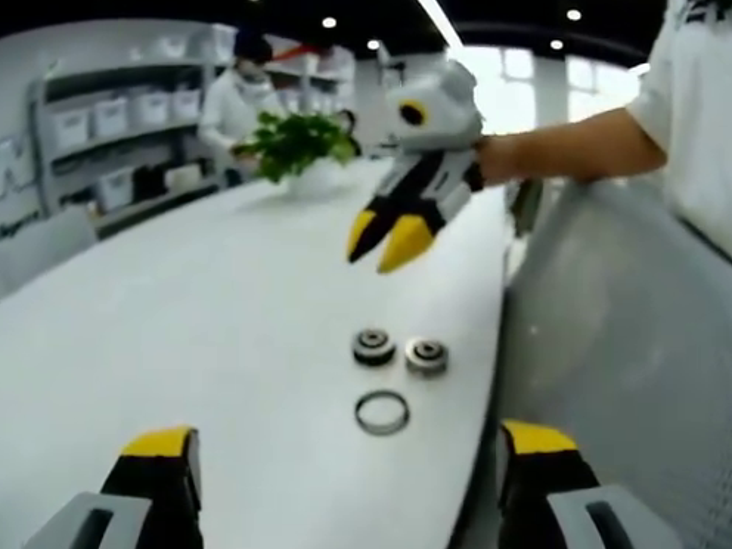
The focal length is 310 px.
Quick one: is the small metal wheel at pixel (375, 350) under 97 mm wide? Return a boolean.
true
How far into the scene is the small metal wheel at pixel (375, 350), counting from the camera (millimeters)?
I'd estimate 291 mm.
